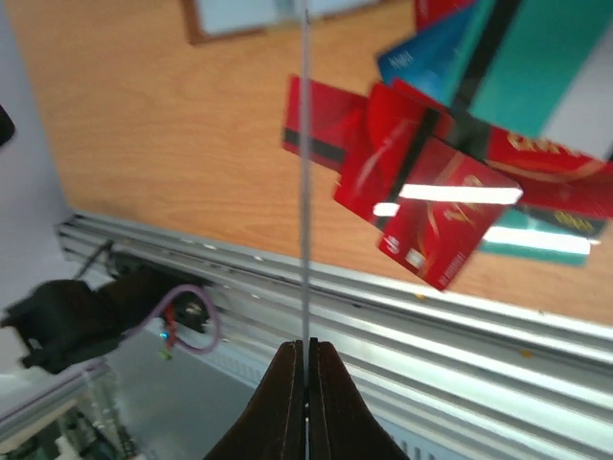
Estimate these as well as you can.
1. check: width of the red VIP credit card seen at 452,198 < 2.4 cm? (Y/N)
N
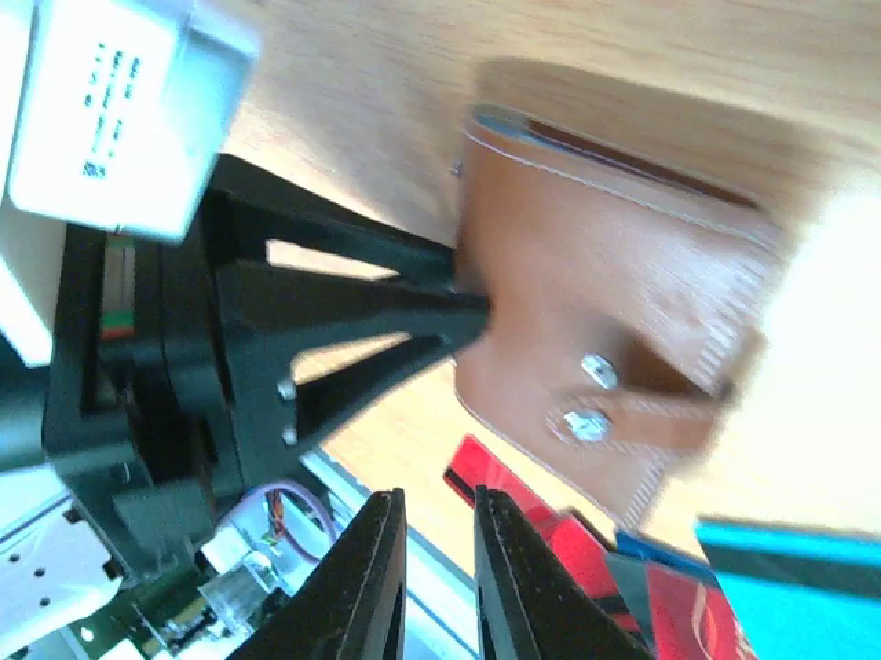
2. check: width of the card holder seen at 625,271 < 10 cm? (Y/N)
Y
